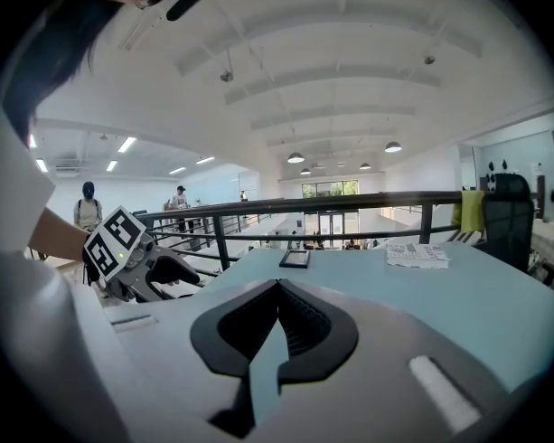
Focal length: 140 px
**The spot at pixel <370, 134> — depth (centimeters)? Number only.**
366.9

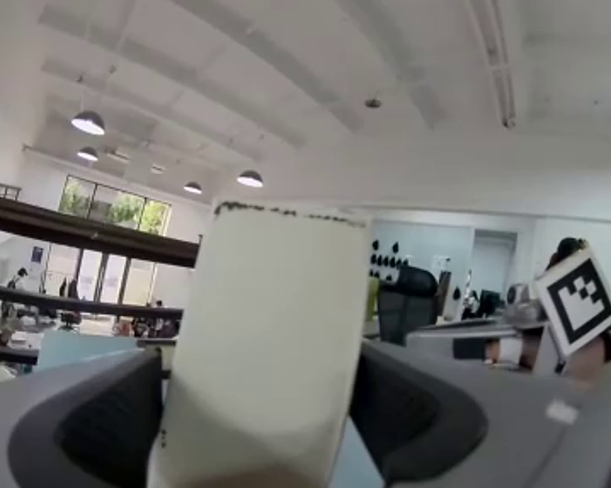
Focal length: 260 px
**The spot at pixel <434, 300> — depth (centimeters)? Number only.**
162.6

